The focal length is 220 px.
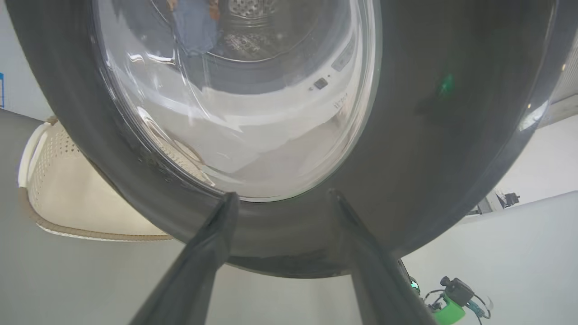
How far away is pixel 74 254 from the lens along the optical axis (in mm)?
396

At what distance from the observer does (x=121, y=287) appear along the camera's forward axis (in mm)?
425

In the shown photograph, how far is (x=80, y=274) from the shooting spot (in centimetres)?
39.0

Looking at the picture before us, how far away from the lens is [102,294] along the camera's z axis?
1.308 feet

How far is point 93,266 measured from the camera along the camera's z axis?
16.09 inches

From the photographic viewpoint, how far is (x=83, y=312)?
0.37 m

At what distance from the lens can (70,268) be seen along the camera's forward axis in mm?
383
